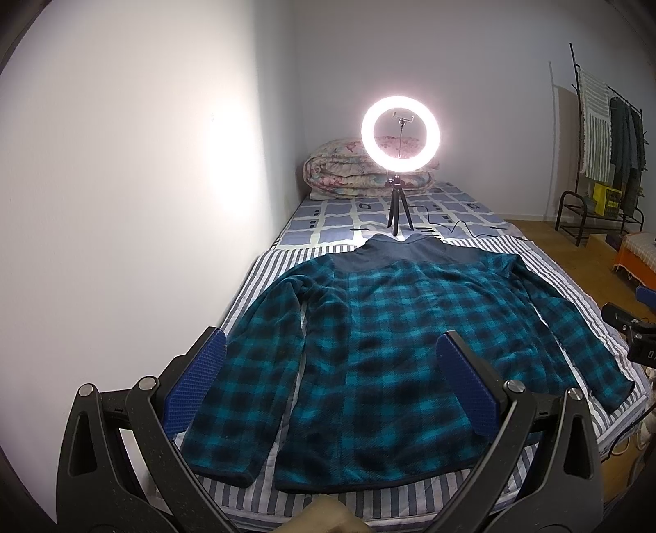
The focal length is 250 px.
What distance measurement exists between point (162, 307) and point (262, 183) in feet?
1.997

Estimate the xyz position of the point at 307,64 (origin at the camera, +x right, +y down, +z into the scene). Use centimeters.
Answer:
(-15.5, -141.8, 140.6)

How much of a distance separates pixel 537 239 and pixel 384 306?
5.825ft

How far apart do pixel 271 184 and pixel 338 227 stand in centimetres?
31.8

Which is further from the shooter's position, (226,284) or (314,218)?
(314,218)

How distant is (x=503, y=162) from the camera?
1604 mm

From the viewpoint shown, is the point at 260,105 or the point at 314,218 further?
the point at 314,218

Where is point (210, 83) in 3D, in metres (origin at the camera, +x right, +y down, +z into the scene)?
(-0.301, -0.454, 0.472)

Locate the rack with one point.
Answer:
[584,212]

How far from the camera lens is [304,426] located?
0.941 ft

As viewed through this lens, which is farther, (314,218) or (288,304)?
(314,218)

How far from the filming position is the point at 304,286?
0.556 metres

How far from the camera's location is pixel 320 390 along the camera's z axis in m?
0.345

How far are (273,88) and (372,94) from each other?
89.3cm

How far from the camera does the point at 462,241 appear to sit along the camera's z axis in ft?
2.613

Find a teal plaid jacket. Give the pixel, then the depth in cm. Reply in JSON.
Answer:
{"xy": [402, 349], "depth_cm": 39.8}

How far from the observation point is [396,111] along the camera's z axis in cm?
77.1

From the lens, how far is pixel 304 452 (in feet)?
0.826

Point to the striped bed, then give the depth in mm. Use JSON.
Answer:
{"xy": [254, 271], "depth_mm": 716}

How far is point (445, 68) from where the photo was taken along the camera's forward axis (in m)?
1.317
